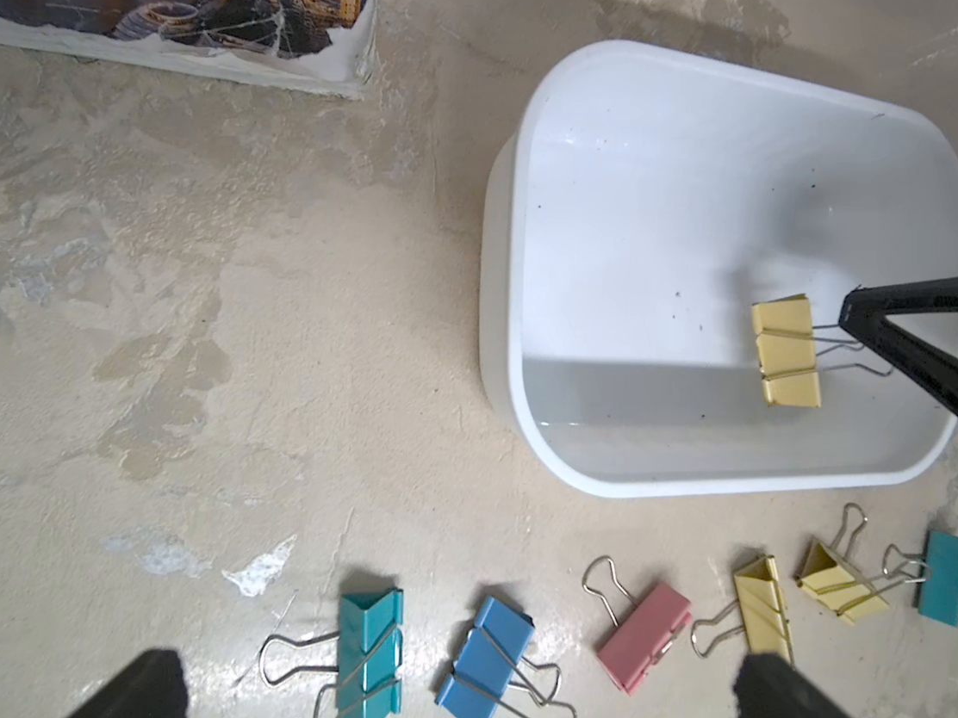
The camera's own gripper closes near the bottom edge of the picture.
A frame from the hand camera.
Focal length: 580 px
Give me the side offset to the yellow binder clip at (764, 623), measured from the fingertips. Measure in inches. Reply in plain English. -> For the fingers to line up with the yellow binder clip at (764, 623), the hand should shift 6.3 in to the right.
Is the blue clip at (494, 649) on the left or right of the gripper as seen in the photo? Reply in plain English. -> To center on the blue clip at (494, 649), the arm must translate right.
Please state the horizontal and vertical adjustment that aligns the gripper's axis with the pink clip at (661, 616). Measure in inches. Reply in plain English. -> The sideways and vertical offset from the gripper's axis to the pink clip at (661, 616) is 3.8 in to the right and 5.9 in down.
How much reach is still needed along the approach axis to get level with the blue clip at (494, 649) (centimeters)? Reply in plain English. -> The fingertips would draw even with the blue clip at (494, 649) after a forward move of 11.4 cm.
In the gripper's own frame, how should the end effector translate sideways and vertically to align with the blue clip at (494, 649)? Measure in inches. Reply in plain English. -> The in-plane displacement from the gripper axis to the blue clip at (494, 649) amounts to 0.5 in to the right and 5.5 in down.
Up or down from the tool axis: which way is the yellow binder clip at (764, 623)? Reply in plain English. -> In gripper coordinates, pointing straight at the yellow binder clip at (764, 623) requires the gripper to move down.
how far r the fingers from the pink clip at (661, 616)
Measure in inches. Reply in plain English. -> The pink clip at (661, 616) lies roughly 8.9 in from the fingertips.
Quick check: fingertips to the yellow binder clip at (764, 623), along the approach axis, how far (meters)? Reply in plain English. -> Along where the gripper points, the separation between its tips and the yellow binder clip at (764, 623) is 0.154 m.
